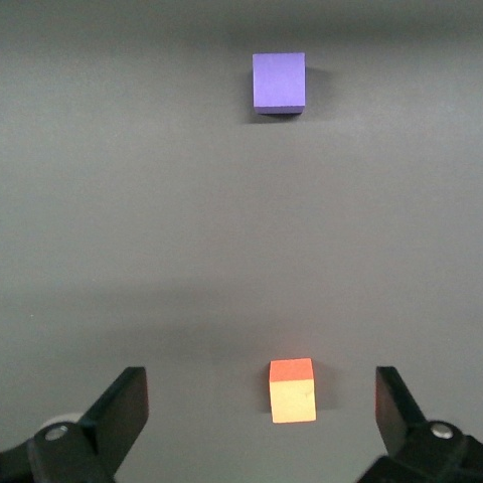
Judging by the image, how wide do you think the orange block at (293, 391) is?
[A] 0.13 m
[B] 0.06 m
[C] 0.26 m
B
Kindly provide the distance between the purple block at (279, 83) and the orange block at (293, 391).
[A] 0.69 m
[B] 0.40 m
B
